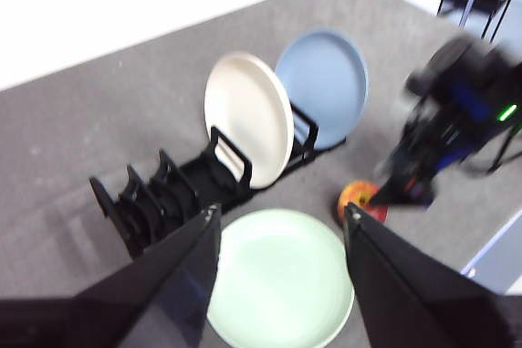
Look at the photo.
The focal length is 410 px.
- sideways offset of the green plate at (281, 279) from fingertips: left by 3 millimetres
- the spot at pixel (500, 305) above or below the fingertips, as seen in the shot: below
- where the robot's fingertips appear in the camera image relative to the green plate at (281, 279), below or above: above
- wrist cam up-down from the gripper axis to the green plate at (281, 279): down by 301 millimetres
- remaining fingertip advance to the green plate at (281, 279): 331 millimetres
